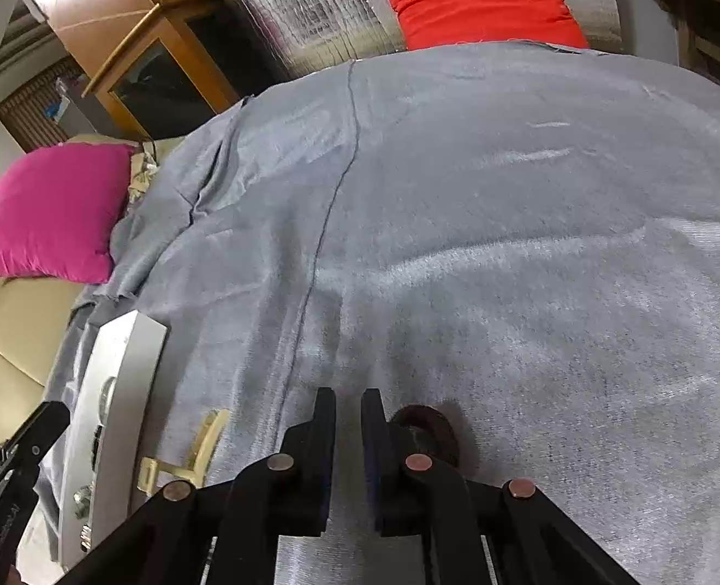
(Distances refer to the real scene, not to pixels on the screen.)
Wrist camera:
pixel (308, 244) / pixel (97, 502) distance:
32 centimeters
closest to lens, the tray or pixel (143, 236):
The tray
